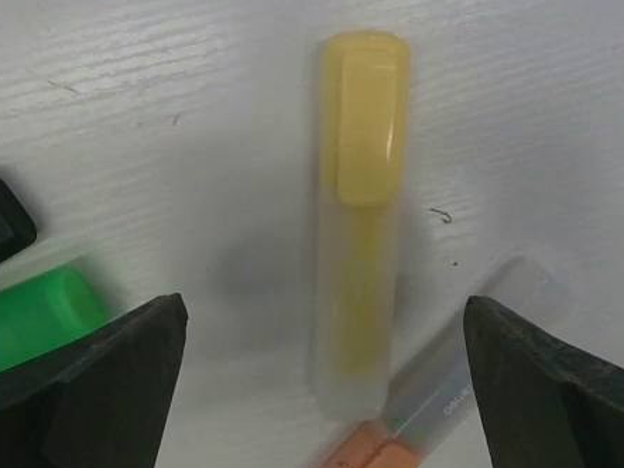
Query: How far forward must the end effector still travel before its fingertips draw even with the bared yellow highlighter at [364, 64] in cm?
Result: approximately 4.3cm
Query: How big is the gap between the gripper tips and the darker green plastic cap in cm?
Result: approximately 8.4cm
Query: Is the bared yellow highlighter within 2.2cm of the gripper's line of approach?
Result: no
